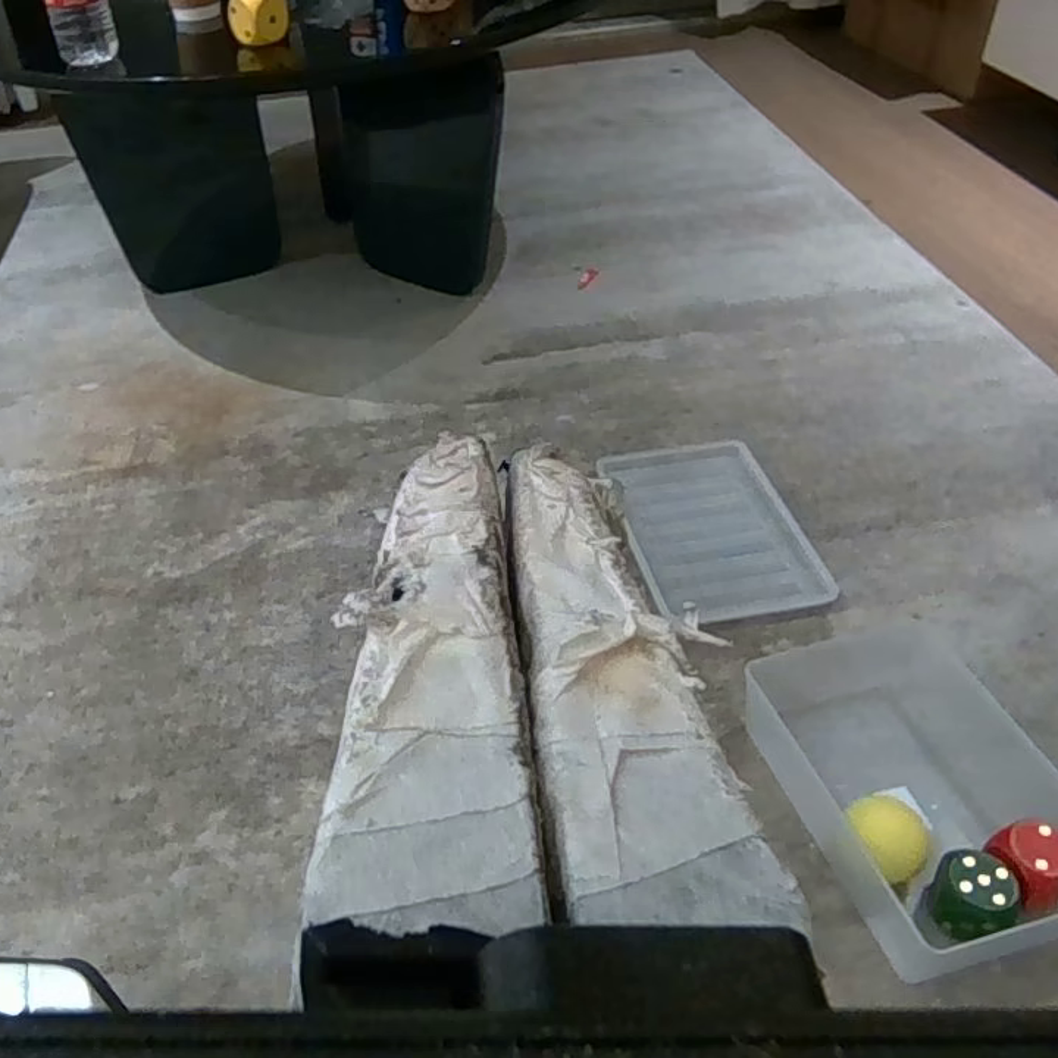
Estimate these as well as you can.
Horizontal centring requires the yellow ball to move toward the left.
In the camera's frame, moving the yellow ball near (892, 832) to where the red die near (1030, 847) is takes 9.8cm to the right, 0.7cm down and 1.4cm back.
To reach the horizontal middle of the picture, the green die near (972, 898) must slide left.
